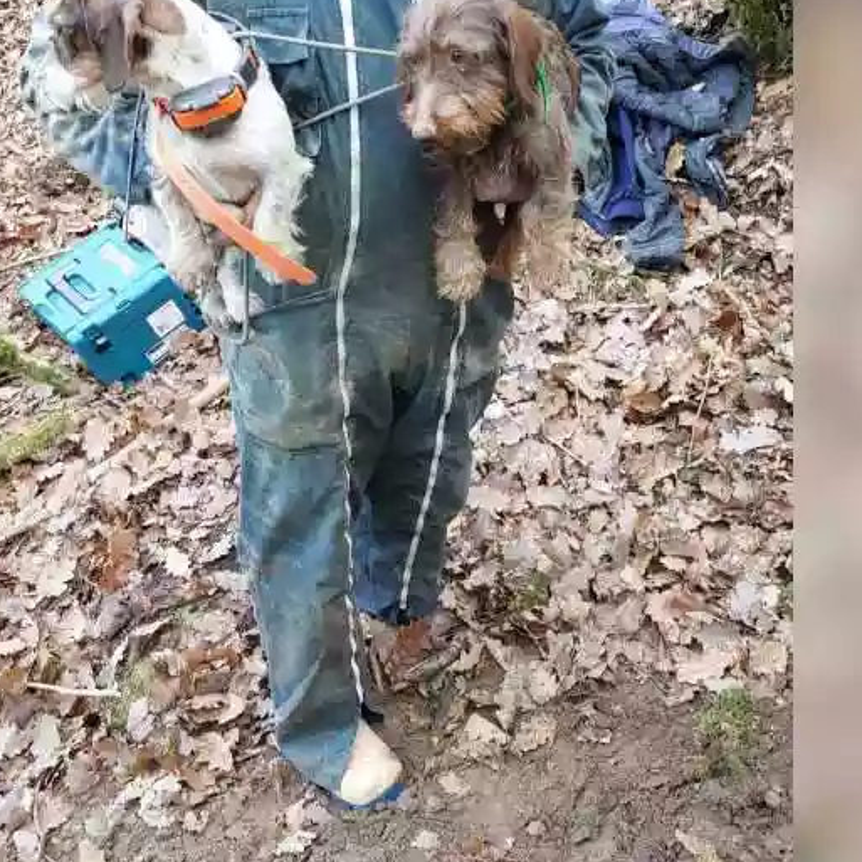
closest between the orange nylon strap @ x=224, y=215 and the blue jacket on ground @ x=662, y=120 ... The orange nylon strap.
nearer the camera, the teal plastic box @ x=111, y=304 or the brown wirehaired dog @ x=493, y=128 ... The brown wirehaired dog.
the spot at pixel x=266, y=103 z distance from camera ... 1.61 m.
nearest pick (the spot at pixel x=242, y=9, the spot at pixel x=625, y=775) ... The spot at pixel x=242, y=9.
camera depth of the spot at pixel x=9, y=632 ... 2.73 m.
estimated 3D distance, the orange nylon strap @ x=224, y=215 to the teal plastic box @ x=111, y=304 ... 1.28 m.
